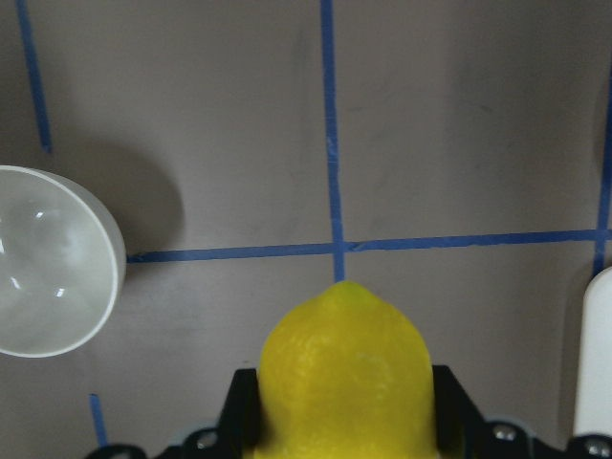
camera-to-point [316, 14] distance - 35.0 cm
lens-to-point [126, 332] distance - 42.0 cm
point [349, 125] camera distance - 37.1 cm
d(point [126, 332], point [316, 14]) - 32.8 cm
